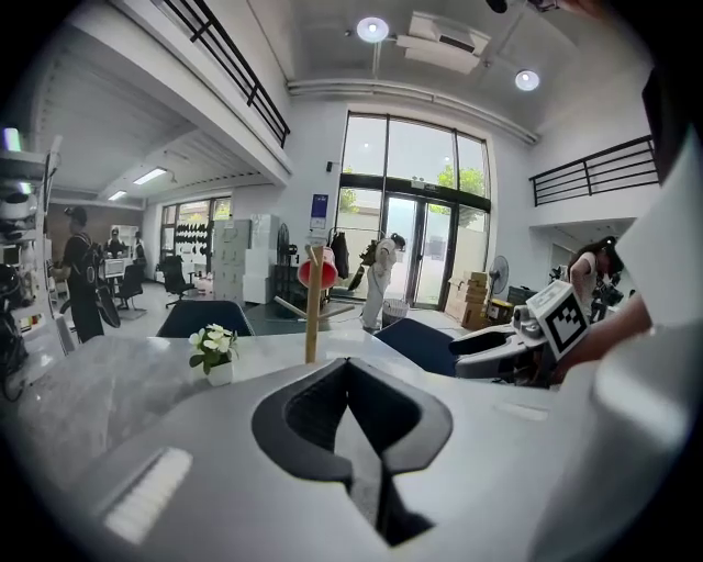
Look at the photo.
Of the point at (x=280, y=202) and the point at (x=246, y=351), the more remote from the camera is the point at (x=280, y=202).
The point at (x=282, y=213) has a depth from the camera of 3.11 m.
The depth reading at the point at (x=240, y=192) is 3.10 m.
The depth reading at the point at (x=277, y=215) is 3.12 m.
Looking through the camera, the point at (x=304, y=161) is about 2.96 m away.
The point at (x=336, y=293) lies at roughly 3.59 m from the camera.
